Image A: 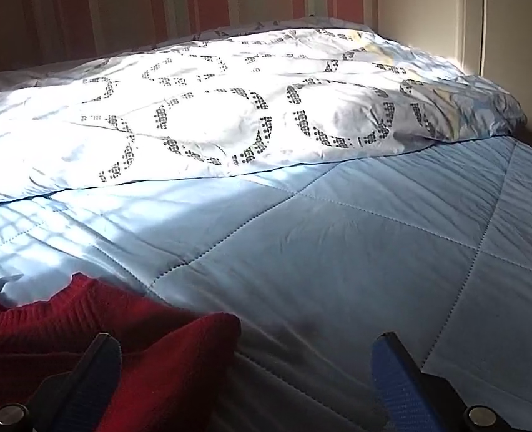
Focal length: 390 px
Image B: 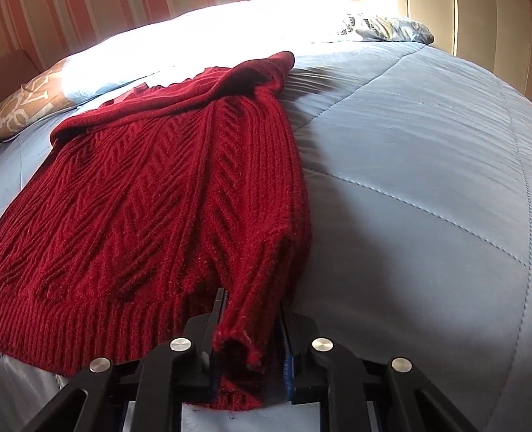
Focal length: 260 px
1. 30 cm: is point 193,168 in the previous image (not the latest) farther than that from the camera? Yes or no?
Yes.
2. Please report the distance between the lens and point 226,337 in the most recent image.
Point 226,337 in the most recent image has a depth from the camera of 7.7 cm.
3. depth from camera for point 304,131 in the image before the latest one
Relative to the camera, point 304,131 in the image before the latest one sits at a depth of 57.5 cm.
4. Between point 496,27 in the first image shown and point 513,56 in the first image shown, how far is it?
Measured in 3D, the distance from point 513,56 in the first image shown to point 496,27 in the first image shown is 10.3 cm.
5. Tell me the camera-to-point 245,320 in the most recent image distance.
The camera is separated from point 245,320 in the most recent image by 8.4 cm.
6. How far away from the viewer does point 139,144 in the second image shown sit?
Relative to the camera, point 139,144 in the second image shown sits at a depth of 29.0 cm.
